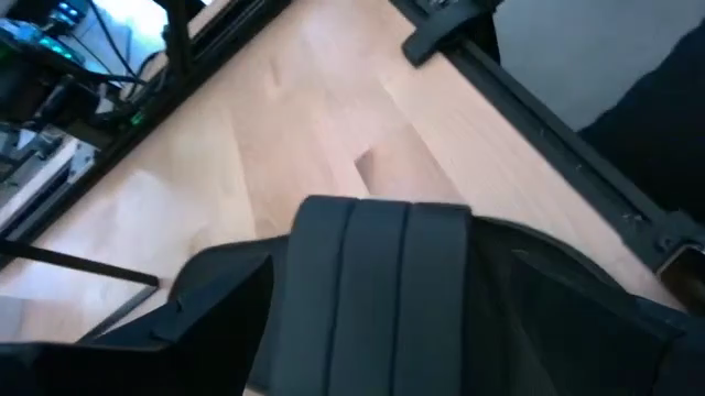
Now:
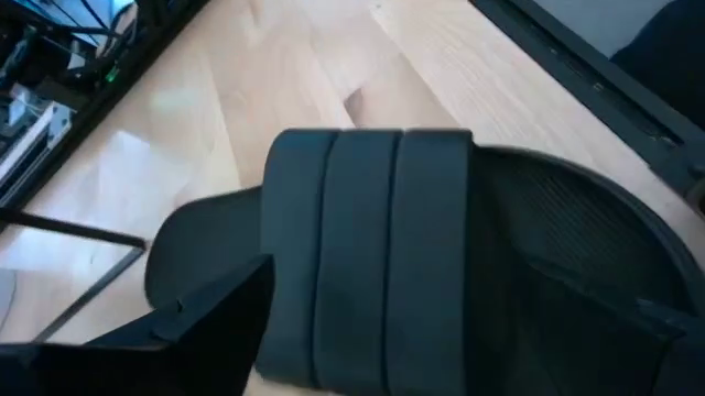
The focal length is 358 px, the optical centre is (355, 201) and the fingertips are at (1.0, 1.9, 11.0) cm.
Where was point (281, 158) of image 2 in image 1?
[306, 220]
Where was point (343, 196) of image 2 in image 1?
[355, 258]
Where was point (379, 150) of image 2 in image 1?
[392, 217]
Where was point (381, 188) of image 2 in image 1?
[389, 253]
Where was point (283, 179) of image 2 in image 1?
[307, 240]
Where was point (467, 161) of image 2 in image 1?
[464, 234]
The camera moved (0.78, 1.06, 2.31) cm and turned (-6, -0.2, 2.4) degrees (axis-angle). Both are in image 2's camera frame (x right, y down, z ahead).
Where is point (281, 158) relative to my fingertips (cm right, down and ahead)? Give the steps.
Same point in image 1: (306, 220)
Lens distortion: small
With the camera's turn undone = (306, 220) rotated by (6, 0.2, -2.4) degrees = (307, 184)
Shift in x = 307 - 281 = 26 px
Pixels from centre = 307 - 355 = -48 px
Depth = (focal length * move right - pixels from centre * move ahead) / shift = (358 * 0.78 - (-48) * 2.31) / 26 = (279.24 - (-110.88)) / 26 = 390.12 / 26 = 15.0 cm
Right of the camera = (x - centre x) * depth / focal length = (281 - 355) * 15.0 / 358 = -3.1 cm
Down from the camera = (y - centre y) * depth / focal length = (158 - 201) * 15.0 / 358 = -1.8 cm
Offset = (right, down, depth) - fingertips = (-3.1, -1.8, 15.0) - (1.0, 1.9, 11.0) = (-4.1, -3.7, 4.0) cm
Between the fingers? no
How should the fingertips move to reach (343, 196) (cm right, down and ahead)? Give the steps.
Same point in image 1: (355, 258)
Lens distortion: small
With the camera's turn undone = (355, 258) rotated by (6, 0.2, -2.4) degrees = (358, 220)
Shift in y = 220 - 196 = 24 px
Pixels from centre = 220 - 201 = 19 px
Depth = (focal length * move down - pixels from centre * move ahead) / shift = (358 * 1.06 - 19 * 2.31) / 24 = (379.48 - 43.89) / 24 = 335.59 / 24 = 14.0 cm
Right of the camera = (x - centre x) * depth / focal length = (343 - 355) * 14.0 / 358 = -0.5 cm
Down from the camera = (y - centre y) * depth / focal length = (196 - 201) * 14.0 / 358 = -0.2 cm
Offset = (right, down, depth) - fingertips = (-0.5, -0.2, 14.0) - (1.0, 1.9, 11.0) = (-1.5, -2.1, 3.0) cm
Between the fingers? no
